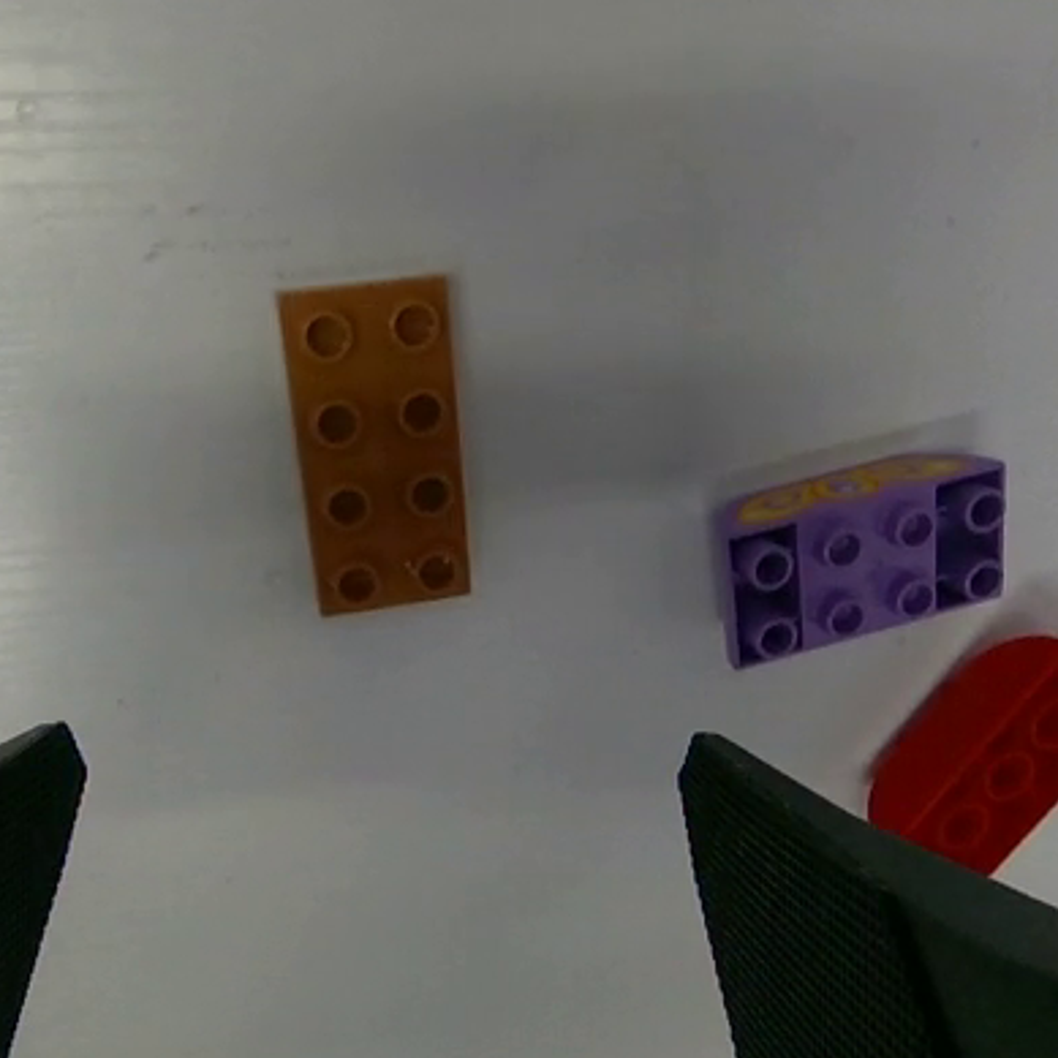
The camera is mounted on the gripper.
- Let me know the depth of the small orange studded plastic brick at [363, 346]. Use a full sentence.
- Seen from the camera, the small orange studded plastic brick at [363, 346] lies at a depth of 19.7 centimetres.
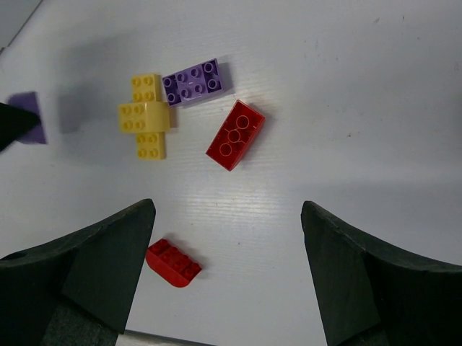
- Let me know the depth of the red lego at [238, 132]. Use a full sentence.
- Seen from the camera, the red lego at [238, 132] lies at a depth of 27.5 centimetres.
